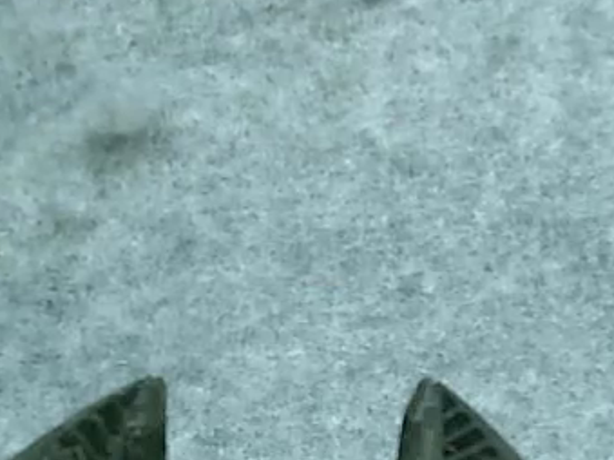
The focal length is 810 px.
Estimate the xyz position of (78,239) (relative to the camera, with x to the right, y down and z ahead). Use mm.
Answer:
(-48, 2, 170)

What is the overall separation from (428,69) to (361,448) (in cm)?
8.4

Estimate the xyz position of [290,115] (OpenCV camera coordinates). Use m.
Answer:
(-0.004, -0.025, 0.181)

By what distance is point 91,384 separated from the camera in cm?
16.7

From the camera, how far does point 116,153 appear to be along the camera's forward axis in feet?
0.571

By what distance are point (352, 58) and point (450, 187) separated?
3.6cm

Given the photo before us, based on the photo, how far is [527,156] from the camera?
0.614 ft

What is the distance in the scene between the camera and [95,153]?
0.569 feet

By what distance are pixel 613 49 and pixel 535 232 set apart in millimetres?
46

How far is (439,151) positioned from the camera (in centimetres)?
18.4

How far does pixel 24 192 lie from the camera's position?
170 millimetres

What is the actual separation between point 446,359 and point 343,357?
0.023 m

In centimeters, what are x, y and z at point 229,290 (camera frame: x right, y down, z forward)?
(-1.7, 1.3, 17.3)

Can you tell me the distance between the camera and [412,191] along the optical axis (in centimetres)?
18.2

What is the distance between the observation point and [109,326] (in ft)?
0.553

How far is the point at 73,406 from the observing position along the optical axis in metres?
0.167

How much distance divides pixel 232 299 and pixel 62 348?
0.037 m
